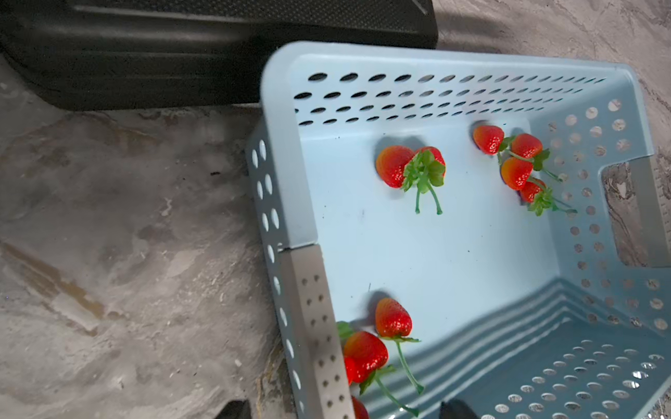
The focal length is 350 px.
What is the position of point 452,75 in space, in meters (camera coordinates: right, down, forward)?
(0.059, -0.063, 0.176)

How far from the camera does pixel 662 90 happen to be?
505 mm

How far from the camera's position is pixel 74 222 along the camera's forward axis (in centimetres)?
15.7

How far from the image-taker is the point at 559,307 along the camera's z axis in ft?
1.019

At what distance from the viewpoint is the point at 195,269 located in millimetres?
176

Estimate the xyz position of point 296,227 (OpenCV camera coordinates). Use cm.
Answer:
(-1.3, 0.6, 11.6)

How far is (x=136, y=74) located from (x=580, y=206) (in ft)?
1.114

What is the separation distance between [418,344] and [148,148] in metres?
0.195

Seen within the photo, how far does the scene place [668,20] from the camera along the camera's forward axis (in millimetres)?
558

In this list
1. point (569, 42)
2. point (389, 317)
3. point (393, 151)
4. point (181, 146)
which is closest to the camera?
point (181, 146)

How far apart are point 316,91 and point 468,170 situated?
0.170 meters

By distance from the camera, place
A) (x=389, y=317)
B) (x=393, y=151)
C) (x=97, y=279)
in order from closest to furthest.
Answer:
(x=97, y=279), (x=389, y=317), (x=393, y=151)

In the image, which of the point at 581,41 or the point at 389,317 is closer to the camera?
the point at 389,317

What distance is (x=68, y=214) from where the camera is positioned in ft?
0.513

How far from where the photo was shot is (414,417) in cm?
22.0

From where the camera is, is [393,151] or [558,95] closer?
[393,151]

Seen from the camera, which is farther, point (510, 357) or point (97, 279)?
point (510, 357)

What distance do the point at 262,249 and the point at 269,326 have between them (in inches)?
1.55

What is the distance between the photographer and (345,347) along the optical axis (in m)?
0.198

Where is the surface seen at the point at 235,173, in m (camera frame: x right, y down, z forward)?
(-0.053, -0.018, 0.192)

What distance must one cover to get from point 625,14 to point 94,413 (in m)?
0.687

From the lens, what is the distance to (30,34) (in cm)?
11.0

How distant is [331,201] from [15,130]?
0.481ft
